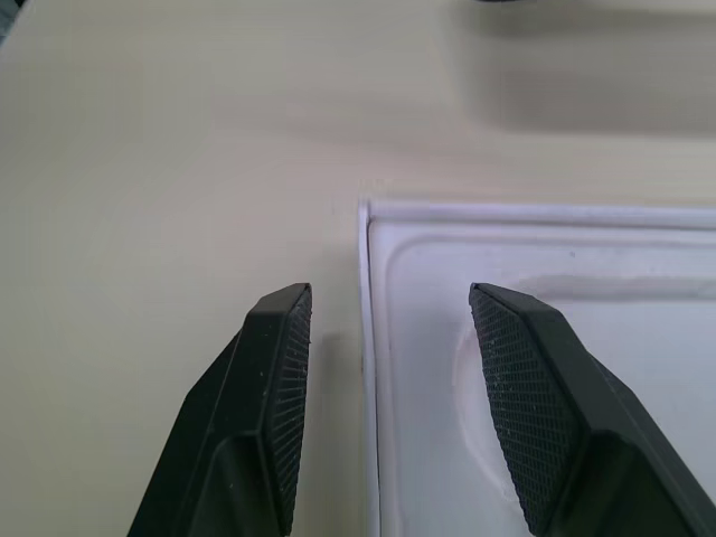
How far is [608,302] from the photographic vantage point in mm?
116

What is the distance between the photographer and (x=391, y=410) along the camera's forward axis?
3.79 inches

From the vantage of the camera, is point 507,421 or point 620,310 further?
point 620,310

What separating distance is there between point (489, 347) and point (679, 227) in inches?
2.84

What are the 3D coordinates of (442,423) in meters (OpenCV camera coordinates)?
(0.020, 0.034, 0.097)

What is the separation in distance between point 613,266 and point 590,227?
0.039 feet

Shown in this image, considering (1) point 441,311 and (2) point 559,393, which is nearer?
(2) point 559,393

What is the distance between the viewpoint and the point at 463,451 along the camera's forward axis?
9.6cm

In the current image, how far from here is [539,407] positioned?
6.7 cm

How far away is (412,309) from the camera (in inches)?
4.26

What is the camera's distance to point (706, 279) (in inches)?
4.39

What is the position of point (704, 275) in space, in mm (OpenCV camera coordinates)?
(90, 2, 112)

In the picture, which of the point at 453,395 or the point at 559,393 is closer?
the point at 559,393

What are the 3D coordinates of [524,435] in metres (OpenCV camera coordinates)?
(0.028, 0.028, 0.072)

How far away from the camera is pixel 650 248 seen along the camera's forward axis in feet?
0.379

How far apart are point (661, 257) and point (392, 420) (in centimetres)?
8.3

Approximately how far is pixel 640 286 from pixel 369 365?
7.4cm

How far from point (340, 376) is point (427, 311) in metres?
0.027

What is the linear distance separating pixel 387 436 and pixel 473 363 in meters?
0.026

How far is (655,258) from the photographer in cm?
11.4

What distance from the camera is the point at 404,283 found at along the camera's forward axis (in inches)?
4.39
